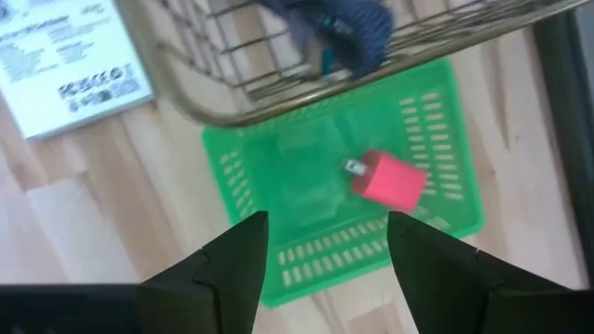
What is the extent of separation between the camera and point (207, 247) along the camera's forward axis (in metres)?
0.076

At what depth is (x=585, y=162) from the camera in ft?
0.823

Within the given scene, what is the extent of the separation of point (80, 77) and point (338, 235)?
195 millimetres

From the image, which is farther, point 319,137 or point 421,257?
point 319,137

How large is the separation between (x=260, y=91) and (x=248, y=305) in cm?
16.6

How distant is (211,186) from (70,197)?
0.307ft

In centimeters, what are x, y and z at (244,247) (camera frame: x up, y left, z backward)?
(-2.0, 1.3, -7.6)

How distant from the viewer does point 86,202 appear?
0.211 m

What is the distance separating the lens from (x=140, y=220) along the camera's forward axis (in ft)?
0.709

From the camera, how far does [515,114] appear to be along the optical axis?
250 mm

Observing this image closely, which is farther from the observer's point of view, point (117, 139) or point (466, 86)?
point (466, 86)

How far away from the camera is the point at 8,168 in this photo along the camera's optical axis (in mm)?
203

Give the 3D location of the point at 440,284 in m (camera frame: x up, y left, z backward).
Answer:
(-0.028, -0.034, -0.073)

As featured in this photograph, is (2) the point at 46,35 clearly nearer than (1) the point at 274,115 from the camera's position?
No

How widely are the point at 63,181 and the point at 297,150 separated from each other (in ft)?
0.525

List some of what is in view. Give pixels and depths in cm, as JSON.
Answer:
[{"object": "green bin", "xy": [281, 177], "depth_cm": 22.4}]

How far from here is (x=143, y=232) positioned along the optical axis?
0.217m

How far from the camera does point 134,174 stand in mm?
214
